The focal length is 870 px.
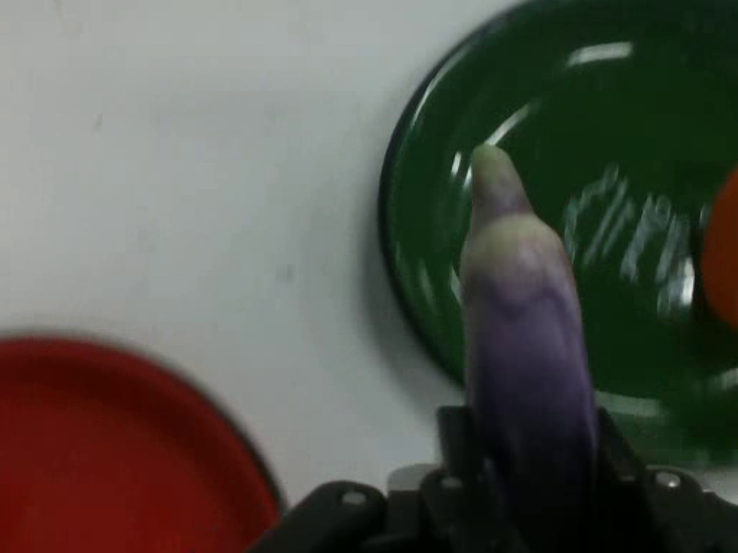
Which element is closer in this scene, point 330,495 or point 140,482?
point 330,495

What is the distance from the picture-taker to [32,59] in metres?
0.44

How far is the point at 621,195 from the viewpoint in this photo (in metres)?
0.38

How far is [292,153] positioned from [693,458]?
0.21 meters

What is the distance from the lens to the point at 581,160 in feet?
1.25

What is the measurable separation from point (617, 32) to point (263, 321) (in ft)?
0.67

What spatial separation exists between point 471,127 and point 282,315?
0.386 feet

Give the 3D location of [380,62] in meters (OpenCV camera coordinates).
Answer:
(0.005, -0.101, 0.415)

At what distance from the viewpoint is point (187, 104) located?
0.42m

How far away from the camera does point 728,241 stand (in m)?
0.33

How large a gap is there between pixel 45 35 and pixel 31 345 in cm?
17.5

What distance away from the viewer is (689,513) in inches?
4.71

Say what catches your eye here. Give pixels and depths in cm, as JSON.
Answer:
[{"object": "eggplant", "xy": [532, 371], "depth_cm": 14.6}, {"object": "red plate", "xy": [107, 488], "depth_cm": 35.2}, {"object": "green plate", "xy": [524, 126], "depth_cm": 39.1}]

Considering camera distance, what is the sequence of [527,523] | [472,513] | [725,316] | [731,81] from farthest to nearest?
[731,81]
[725,316]
[527,523]
[472,513]

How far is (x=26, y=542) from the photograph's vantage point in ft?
1.15

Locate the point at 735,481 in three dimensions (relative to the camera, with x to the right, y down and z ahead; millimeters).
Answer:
(138, 77, 328)

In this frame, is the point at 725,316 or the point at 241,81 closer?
the point at 725,316

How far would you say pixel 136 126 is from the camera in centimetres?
41.9
